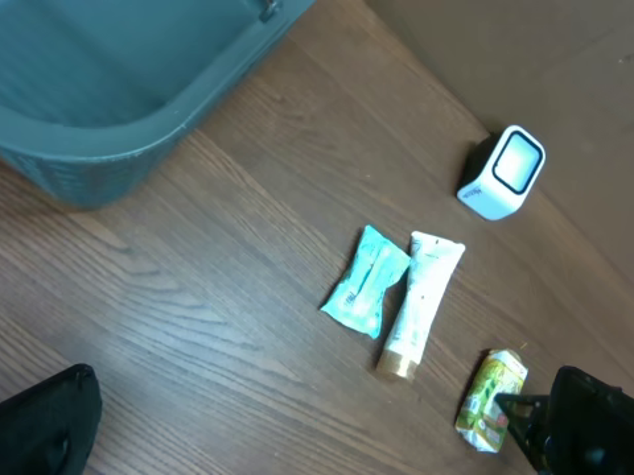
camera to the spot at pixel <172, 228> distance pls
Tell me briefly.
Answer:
The spot at pixel <172, 228> lies at roughly 0.476 metres from the camera.
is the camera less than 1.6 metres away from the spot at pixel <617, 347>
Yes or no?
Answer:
Yes.
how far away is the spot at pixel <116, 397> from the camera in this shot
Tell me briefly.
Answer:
The spot at pixel <116, 397> has a depth from the camera of 0.423 metres.
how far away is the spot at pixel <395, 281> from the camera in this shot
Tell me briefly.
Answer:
In camera coordinates, the spot at pixel <395, 281> has a depth of 0.553 metres.
